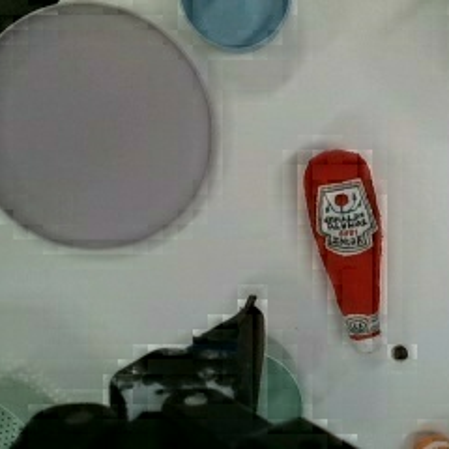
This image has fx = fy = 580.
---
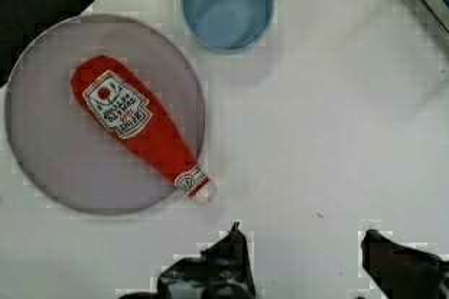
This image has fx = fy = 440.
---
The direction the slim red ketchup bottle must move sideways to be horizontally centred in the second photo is right.
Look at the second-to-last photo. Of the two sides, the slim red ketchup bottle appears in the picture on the right.
